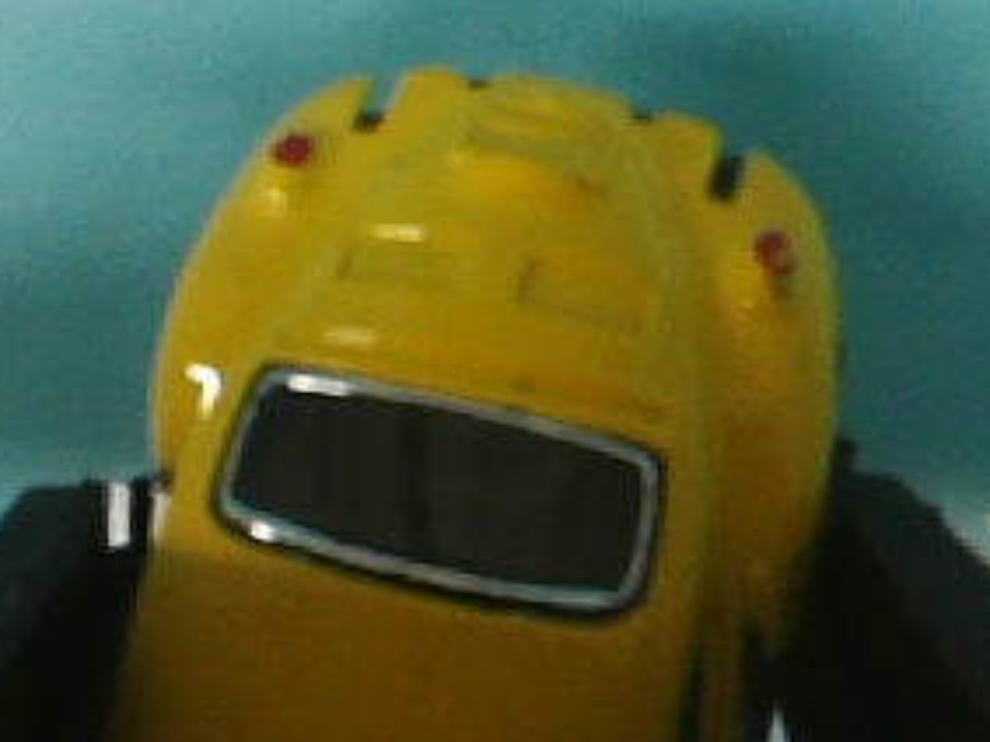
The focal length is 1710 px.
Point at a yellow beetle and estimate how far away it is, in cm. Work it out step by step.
Location: (501, 348)
Opposite edges: (147, 573), (771, 656)
Size in pixels = √((771 − 147)² + (656 − 573)²) = 629 px
Real size ≈ 4.1 cm
Distance = focal length × real size / size in pixels = 1710 × 4.1 / 629 = 11.1 cm
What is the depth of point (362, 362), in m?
0.103
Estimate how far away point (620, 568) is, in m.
0.099
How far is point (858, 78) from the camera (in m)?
0.157
